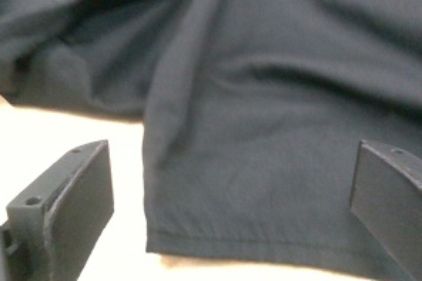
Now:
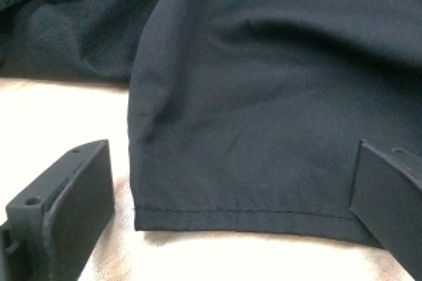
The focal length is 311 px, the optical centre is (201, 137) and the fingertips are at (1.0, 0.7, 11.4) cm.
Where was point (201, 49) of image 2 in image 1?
[207, 87]
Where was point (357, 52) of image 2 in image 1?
[349, 91]
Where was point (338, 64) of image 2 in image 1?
[330, 103]
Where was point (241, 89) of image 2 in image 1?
[243, 124]
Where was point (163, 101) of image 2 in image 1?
[176, 130]
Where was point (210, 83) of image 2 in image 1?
[215, 118]
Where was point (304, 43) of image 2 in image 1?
[301, 82]
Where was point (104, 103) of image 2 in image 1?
[114, 132]
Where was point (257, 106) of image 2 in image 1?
[257, 140]
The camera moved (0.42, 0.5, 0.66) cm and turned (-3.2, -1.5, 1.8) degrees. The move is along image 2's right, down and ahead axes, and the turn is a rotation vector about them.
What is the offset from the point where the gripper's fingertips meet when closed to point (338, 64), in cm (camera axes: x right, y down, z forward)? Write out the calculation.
Same point in image 1: (330, 103)
Lens distortion: small
Without the rotation = (330, 103) rotated by (3.2, 1.5, -1.8) degrees = (339, 81)
Shift in y = 81 - 64 = 17 px
Pixels from centre = 81 - 137 = -56 px
Depth = (focal length × move down - pixels from centre × move ahead) / shift = (311 × 0.5 - (-56) × 0.66) / 17 = (155.5 - (-36.96)) / 17 = 192.46 / 17 = 11.3 cm
Right of the camera = (x - centre x) × depth / focal length = (338 - 201) × 11.3 / 311 = 5.0 cm
Down from the camera = (y - centre y) × depth / focal length = (64 - 137) × 11.3 / 311 = -2.7 cm
From the fingertips = (right, down, depth) - fingertips = (5.0, -2.7, 11.3) - (1.0, 0.7, 11.4) = (4.0, -3.4, -0.1) cm
Between the fingers? no
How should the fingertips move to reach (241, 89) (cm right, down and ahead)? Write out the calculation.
Same point in image 1: (243, 124)
Lens distortion: small
Without the rotation = (243, 124) rotated by (3.2, 1.5, -1.8) degrees = (251, 105)
Shift in y = 105 - 89 = 16 px
Pixels from centre = 105 - 137 = -32 px
Depth = (focal length × move down - pixels from centre × move ahead) / shift = (311 × 0.5 - (-32) × 0.66) / 16 = (155.5 - (-21.12)) / 16 = 176.62 / 16 = 11.0 cm
Right of the camera = (x - centre x) × depth / focal length = (241 - 201) × 11.0 / 311 = 1.4 cm
Down from the camera = (y - centre y) × depth / focal length = (89 - 137) × 11.0 / 311 = -1.7 cm
From the fingertips = (right, down, depth) - fingertips = (1.4, -1.7, 11.0) - (1.0, 0.7, 11.4) = (0.4, -2.4, -0.4) cm
Between the fingers? no
